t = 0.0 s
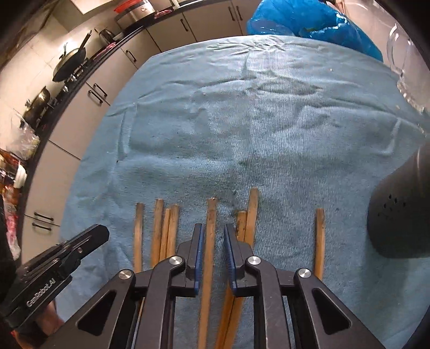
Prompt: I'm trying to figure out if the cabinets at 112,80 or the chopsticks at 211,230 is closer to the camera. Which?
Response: chopsticks

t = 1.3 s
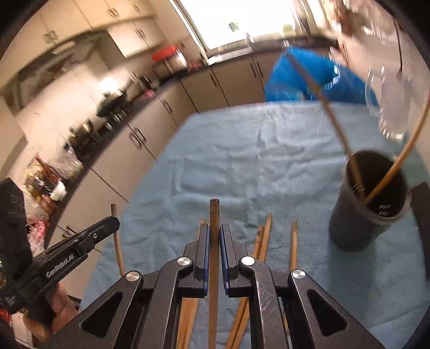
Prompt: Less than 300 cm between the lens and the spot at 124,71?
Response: yes

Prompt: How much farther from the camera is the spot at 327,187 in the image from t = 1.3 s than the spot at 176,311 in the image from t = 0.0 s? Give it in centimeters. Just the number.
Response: 9.5

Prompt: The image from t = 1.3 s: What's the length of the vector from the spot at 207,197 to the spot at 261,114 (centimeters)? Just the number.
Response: 27.6

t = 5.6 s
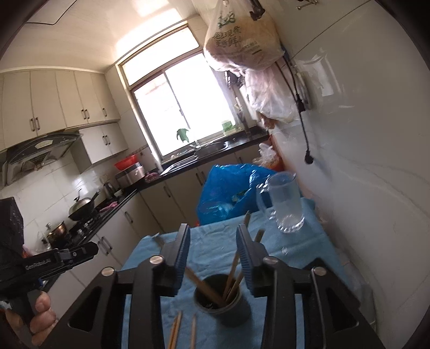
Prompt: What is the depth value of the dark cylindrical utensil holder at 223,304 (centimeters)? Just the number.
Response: 24.1

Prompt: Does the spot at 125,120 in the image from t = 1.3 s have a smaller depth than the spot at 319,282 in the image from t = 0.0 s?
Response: no

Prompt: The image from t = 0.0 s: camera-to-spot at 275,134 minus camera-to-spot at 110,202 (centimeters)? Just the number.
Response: -3.5

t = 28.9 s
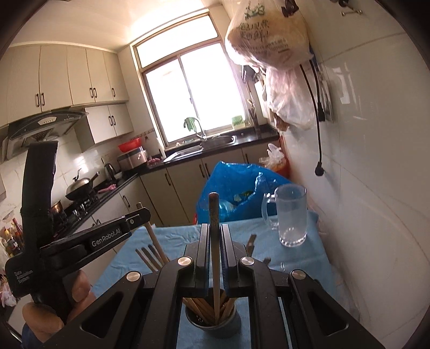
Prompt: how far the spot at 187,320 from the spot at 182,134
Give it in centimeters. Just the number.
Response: 209.2

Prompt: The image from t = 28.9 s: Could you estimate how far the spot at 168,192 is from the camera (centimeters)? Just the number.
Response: 169.4

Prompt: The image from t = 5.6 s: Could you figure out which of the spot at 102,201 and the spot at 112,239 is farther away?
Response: spot at 102,201

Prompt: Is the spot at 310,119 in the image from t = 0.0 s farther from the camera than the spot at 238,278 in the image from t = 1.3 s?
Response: yes

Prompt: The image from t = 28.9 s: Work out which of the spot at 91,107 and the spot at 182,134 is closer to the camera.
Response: spot at 91,107

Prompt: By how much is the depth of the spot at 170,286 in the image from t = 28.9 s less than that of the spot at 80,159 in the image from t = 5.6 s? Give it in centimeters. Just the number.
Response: 134.2

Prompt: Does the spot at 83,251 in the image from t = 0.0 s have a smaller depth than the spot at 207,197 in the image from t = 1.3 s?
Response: yes

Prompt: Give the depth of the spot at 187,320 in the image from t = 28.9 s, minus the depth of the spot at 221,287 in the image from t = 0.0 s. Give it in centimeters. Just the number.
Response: 15.9

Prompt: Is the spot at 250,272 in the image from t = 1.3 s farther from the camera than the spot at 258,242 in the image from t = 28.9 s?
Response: no

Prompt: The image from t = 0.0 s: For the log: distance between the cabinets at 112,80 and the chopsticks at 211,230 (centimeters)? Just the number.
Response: 115.8

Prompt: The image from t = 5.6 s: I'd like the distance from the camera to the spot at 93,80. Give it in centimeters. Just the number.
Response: 144.0

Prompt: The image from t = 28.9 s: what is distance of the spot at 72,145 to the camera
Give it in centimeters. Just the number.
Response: 131.8

